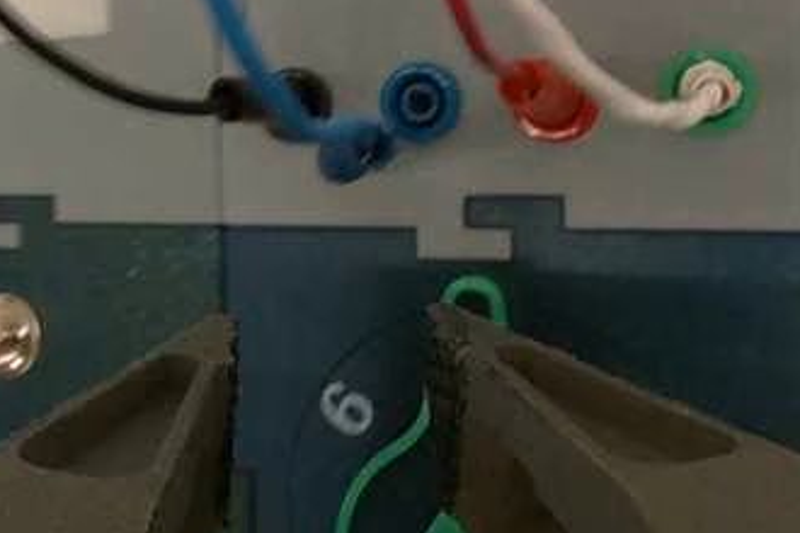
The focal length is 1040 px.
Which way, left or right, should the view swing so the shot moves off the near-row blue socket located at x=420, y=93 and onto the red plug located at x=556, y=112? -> Right.
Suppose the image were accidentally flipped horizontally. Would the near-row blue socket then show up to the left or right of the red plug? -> Right.
